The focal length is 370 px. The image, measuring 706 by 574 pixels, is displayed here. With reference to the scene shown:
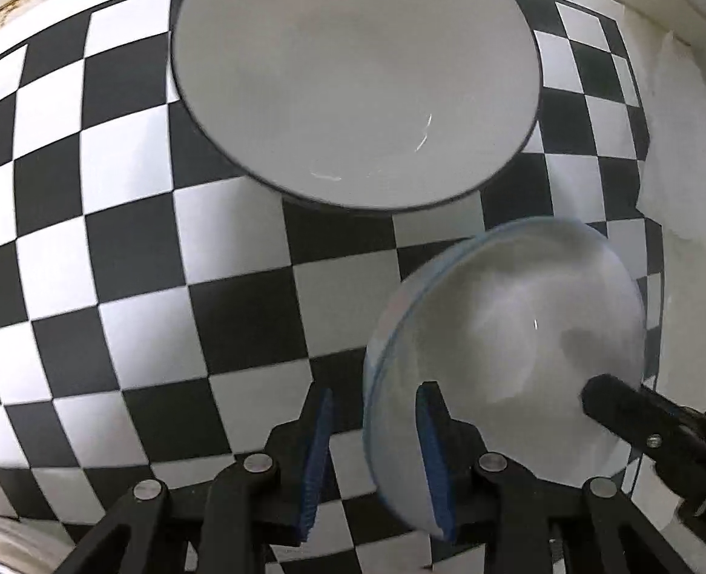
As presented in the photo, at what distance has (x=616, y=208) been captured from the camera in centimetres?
17.3

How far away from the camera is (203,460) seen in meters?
0.150

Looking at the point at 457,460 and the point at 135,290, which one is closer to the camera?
the point at 457,460

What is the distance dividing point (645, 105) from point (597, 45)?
0.178 feet

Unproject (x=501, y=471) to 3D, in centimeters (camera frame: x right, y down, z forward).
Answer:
(3.2, 4.0, 6.8)

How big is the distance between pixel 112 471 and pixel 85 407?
0.037 m

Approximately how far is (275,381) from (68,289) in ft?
0.346

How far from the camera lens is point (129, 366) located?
13.9 centimetres

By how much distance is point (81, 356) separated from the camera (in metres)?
0.134

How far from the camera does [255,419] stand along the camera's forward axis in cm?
15.2

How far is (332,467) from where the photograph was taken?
0.162 metres

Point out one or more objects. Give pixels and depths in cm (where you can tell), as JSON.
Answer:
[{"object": "blue-rimmed bowl", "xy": [514, 344], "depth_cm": 15.6}, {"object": "black-rimmed bowl", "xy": [357, 60]}]

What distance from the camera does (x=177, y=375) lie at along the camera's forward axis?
0.472 feet

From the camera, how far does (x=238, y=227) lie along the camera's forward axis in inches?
5.56

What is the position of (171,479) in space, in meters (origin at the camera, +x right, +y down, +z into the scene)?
(-0.090, 0.093, 0.148)

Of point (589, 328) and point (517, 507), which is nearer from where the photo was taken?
point (517, 507)

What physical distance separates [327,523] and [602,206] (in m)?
0.231

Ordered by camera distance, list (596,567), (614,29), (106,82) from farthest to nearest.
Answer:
(614,29) → (106,82) → (596,567)
